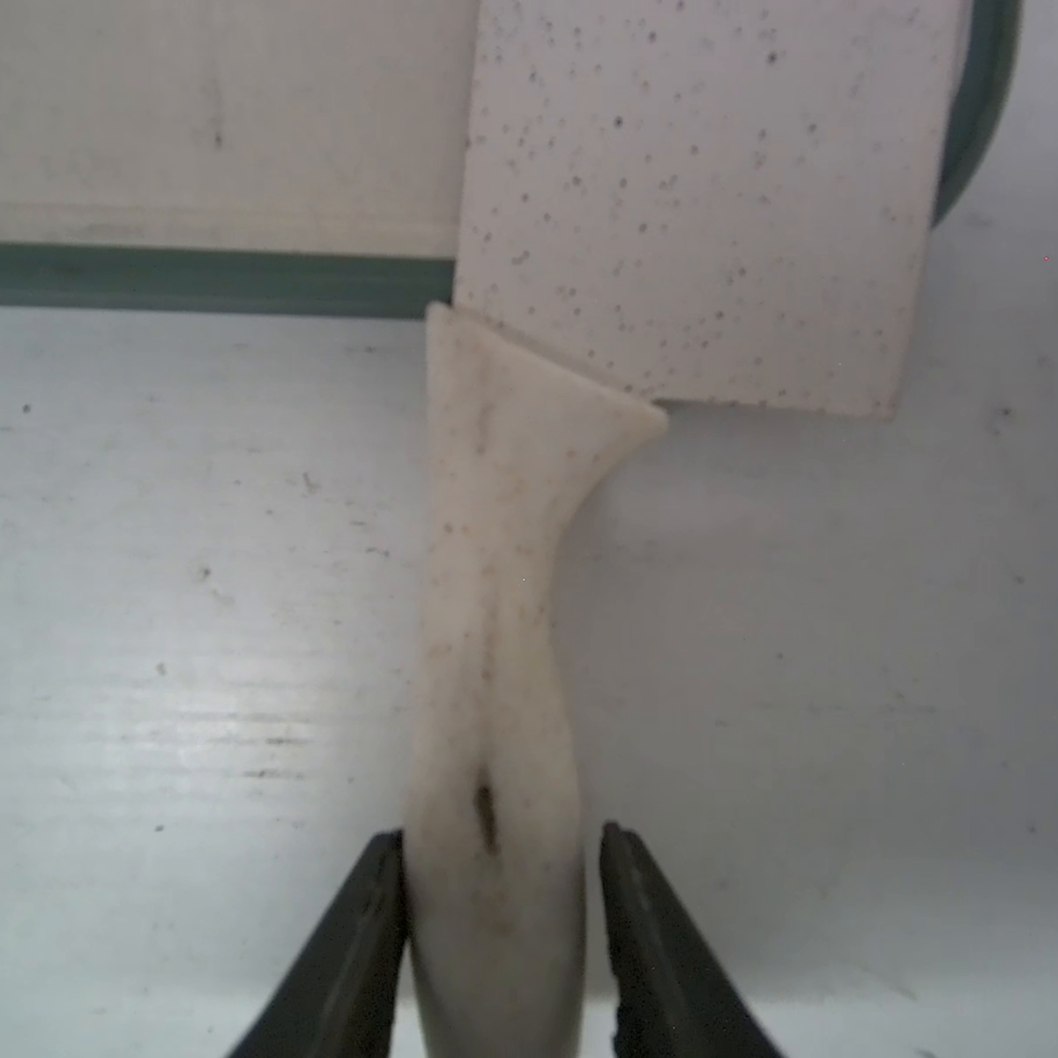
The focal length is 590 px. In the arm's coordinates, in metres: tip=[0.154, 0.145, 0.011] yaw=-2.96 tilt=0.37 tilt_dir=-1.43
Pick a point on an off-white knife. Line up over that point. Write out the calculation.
Off-white knife: at (704, 156)
Spot straight below the gripper: (491, 865)
Error right in the picture ≈ 0.029 m
Error up in the picture ≈ 0.100 m
Picture right, in the arm's axes = (cos(yaw), sin(yaw)) = (cos(-2.96), sin(-2.96)) = (-0.984, -0.181)
Picture up, in the arm's axes = (-sin(yaw), cos(yaw)) = (0.181, -0.984)
Move = error right × picture right + error up × picture up = 0.029 × (-0.984, -0.181) + 0.100 × (0.181, -0.984) = (-0.010, -0.104) m
Goal = tip + move = (0.154, 0.145) + (-0.010, -0.104) = (0.144, 0.041) m
Length of the move = √((-0.010)² + (-0.104)²) = 0.104 m
Already lined up (within 0.02 m)? 0.104 ≥ 0.02, so no
